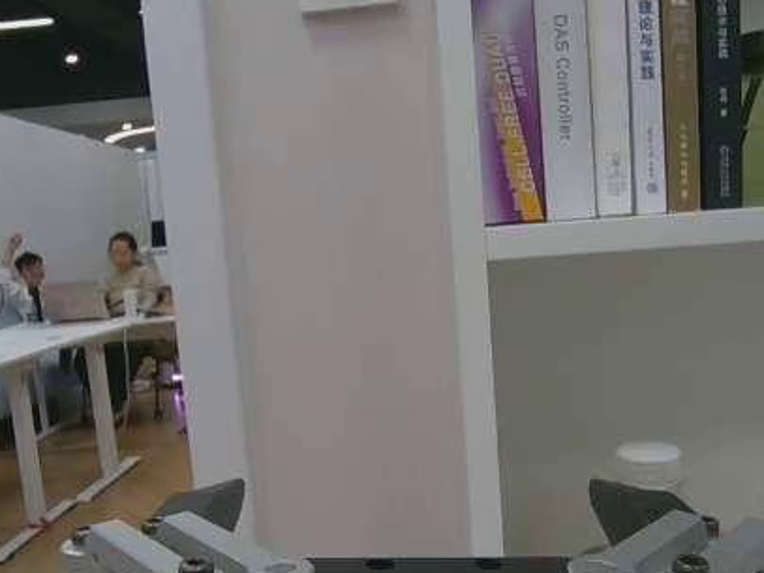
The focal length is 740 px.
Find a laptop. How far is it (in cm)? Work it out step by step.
Position in the image: (70, 303)
Edge pixels: (42, 302), (104, 302)
Span in pixels = 104 - 42 = 62 px
True span: about 33.0 cm
Distance = focal length * true span / span in pixels = 740 * 33.0 / 62 = 393.9 cm
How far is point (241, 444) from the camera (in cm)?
67.9
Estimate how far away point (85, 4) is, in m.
5.709
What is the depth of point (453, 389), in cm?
66.9
